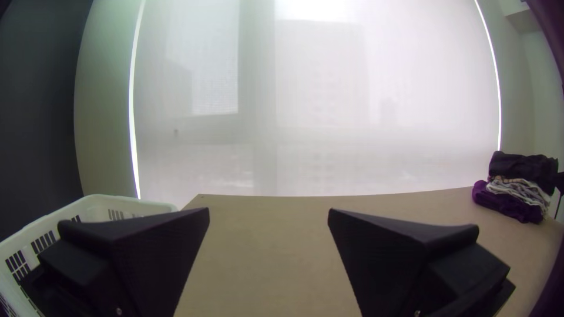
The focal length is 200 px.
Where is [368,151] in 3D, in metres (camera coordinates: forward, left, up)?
(0.638, -0.347, 0.037)

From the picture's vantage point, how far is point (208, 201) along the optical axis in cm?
44.2

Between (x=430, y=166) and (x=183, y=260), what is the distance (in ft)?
2.90

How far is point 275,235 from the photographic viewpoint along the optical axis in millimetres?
315

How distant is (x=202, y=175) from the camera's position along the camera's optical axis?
0.71m

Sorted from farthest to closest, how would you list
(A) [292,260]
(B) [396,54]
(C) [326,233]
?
(B) [396,54]
(C) [326,233]
(A) [292,260]

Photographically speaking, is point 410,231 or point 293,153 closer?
point 410,231

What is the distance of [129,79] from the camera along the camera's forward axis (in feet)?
2.14

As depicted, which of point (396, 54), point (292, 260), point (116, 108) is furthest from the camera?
point (116, 108)

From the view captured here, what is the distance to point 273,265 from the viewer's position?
24.6cm

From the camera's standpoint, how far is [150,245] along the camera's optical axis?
2.17 inches

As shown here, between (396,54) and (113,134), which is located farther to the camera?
(113,134)

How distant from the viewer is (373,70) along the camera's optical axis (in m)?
0.57

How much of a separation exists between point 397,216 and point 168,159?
74.9 cm

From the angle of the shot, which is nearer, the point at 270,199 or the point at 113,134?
the point at 270,199

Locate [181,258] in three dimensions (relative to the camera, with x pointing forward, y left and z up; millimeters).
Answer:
(74, 37, -41)

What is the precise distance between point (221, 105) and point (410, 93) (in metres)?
0.68

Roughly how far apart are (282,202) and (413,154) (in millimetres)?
564

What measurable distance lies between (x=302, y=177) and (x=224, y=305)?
21.23 inches

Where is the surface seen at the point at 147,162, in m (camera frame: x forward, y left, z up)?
(0.720, 0.490, 0.000)

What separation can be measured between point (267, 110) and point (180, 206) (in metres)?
0.50

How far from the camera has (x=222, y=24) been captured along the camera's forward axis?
1.881ft

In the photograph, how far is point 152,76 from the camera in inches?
25.09
